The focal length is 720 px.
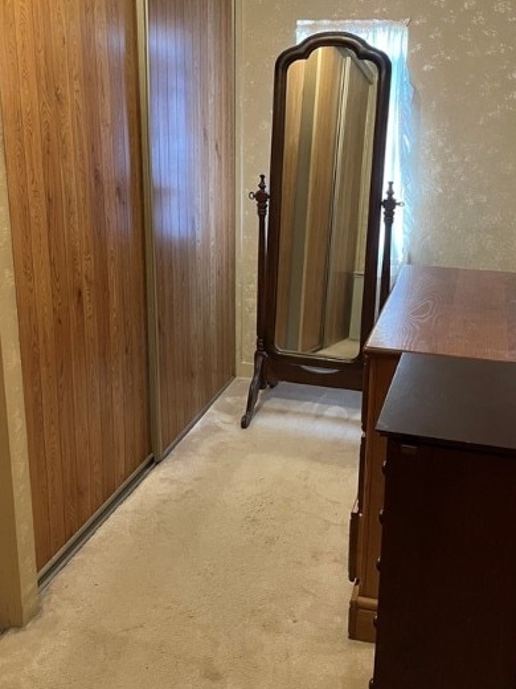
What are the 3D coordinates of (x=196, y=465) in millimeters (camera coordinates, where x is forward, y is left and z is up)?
(2936, 247, -484)

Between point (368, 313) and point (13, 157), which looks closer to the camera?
point (13, 157)

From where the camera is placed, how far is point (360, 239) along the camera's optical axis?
3.09m

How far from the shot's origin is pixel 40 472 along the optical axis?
215cm

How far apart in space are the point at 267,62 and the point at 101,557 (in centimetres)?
226

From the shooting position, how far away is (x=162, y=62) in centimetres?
256

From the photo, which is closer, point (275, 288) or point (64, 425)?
point (64, 425)

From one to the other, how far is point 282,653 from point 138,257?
139 centimetres

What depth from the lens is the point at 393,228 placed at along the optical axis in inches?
129

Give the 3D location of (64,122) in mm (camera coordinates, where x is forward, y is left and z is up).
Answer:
(2058, 565, 646)

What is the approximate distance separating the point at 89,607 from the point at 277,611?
0.54m

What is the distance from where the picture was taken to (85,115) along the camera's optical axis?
2166mm

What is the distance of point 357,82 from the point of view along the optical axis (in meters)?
2.89

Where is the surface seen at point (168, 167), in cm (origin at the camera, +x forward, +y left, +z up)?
(271, 34, 68)

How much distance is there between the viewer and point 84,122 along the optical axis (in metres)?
2.16

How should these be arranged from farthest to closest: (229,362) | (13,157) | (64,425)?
(229,362)
(64,425)
(13,157)

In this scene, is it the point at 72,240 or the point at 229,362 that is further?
the point at 229,362

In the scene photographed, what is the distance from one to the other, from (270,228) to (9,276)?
1.51 meters

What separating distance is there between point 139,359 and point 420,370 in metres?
1.50

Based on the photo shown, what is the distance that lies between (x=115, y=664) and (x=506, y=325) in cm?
135

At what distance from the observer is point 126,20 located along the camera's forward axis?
2.35 metres

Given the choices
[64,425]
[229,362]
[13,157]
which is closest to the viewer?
[13,157]

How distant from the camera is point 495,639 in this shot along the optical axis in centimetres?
121
